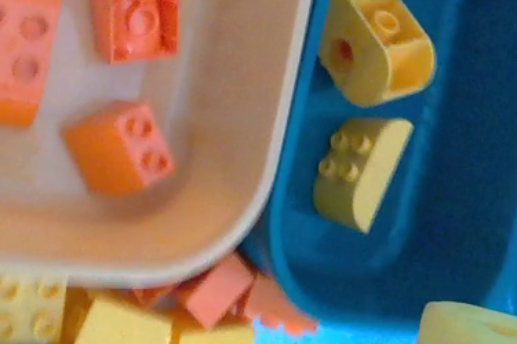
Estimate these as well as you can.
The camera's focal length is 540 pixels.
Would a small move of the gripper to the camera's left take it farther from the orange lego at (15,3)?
no
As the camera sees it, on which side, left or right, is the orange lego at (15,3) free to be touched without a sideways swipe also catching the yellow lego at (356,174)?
left
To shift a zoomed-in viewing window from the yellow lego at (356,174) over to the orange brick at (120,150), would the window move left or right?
left
